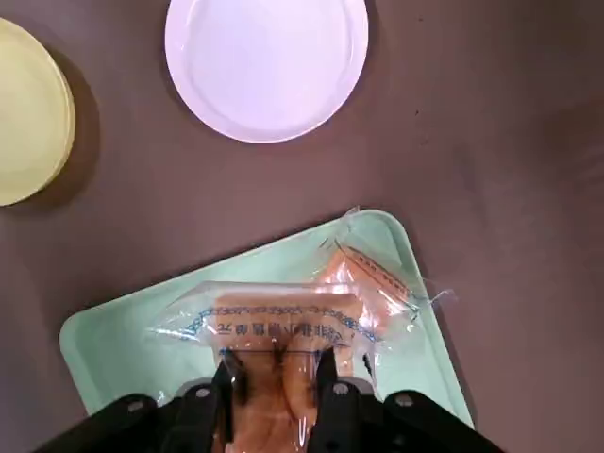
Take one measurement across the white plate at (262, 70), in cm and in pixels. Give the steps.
Physical size: about 17.7 cm
Opposite edges: (170, 71), (360, 71)
Size in pixels = 360 - 170 = 190 px
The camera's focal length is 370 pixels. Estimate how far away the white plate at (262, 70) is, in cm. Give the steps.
Distance from the camera = focal length * physical size / size in pixels = 370 * 17.7 / 190 = 34.5 cm
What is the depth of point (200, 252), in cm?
37.2
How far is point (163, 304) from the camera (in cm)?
37.7
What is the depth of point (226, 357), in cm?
13.5
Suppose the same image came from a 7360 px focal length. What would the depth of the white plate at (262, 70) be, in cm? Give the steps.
Distance from the camera = focal length * physical size / size in pixels = 7360 * 17.7 / 190 = 685.6 cm
